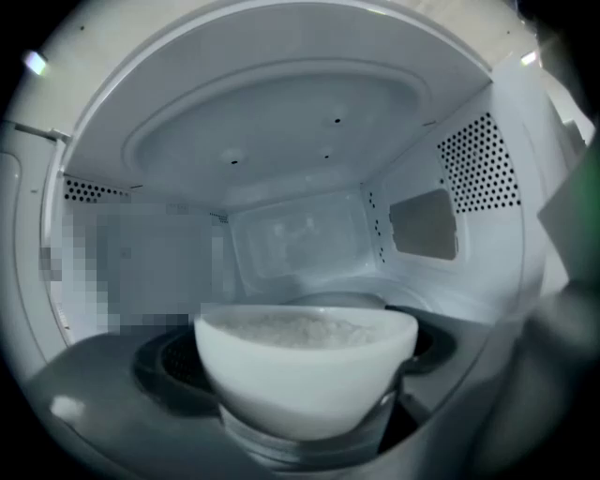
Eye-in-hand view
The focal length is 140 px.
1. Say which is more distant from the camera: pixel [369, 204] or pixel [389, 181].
Pixel [369, 204].
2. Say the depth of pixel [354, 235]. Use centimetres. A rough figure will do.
29 cm.
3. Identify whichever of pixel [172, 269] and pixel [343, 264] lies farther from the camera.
Pixel [343, 264].
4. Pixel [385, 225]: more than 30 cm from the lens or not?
No.
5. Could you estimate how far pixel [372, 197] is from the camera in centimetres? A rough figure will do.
24 cm.
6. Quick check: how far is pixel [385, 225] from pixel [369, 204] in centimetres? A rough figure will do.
6 cm.
